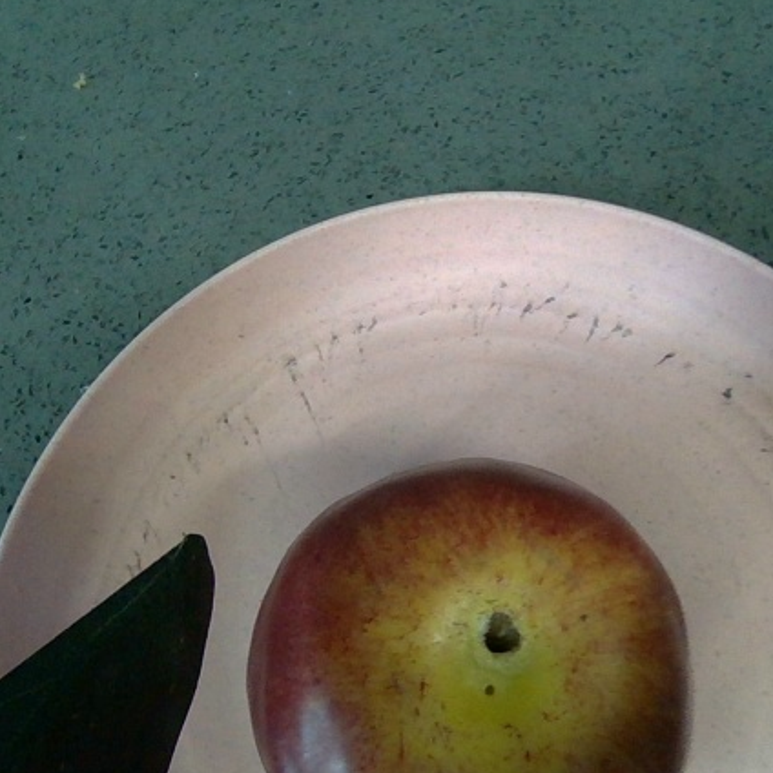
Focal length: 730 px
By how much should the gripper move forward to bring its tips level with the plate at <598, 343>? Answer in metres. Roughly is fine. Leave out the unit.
0.11

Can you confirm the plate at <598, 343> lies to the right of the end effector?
yep

